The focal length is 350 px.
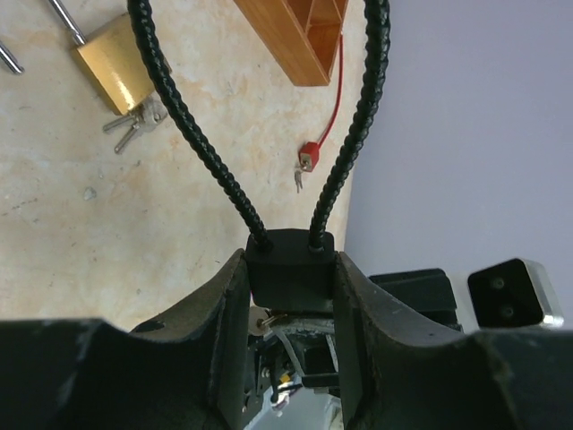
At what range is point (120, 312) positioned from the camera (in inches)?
10.39

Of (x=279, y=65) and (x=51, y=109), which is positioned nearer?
(x=51, y=109)

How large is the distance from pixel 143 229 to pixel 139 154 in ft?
0.191

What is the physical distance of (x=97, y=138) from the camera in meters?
0.227

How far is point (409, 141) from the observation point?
2.421 feet

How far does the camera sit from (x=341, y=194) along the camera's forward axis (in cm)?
70.6

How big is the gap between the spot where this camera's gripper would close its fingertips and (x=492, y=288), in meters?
0.151

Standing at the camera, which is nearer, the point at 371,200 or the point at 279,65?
the point at 279,65

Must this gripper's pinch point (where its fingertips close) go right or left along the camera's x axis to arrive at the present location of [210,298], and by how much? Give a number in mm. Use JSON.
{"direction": "left", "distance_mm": 22}

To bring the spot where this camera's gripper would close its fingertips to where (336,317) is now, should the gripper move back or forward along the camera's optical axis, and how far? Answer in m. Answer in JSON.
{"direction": "back", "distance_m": 0.025}

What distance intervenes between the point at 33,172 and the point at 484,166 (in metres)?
0.720

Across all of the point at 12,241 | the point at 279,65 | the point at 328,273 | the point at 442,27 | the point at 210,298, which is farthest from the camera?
the point at 442,27

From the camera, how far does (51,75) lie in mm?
197

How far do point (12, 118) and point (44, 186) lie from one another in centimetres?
3.9

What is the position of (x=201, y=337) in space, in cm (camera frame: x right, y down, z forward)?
(-1.7, 2.3, 6.5)

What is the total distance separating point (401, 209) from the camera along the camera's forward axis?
75.3 centimetres

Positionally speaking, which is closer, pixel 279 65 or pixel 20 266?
pixel 20 266

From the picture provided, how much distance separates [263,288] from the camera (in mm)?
136

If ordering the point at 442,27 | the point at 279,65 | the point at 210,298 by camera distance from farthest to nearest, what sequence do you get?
the point at 442,27
the point at 279,65
the point at 210,298

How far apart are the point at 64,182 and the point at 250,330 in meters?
0.148

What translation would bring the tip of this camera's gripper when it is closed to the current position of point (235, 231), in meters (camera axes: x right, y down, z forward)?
(-0.063, -0.002, 0.236)

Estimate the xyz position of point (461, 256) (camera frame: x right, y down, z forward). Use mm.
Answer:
(348, 84, 709)

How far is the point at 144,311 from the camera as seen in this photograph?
11.22 inches

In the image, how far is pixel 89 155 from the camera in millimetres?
223

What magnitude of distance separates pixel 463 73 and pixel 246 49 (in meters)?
0.524

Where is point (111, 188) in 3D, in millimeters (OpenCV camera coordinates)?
(-125, -19, 242)

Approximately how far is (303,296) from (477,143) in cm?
67.9
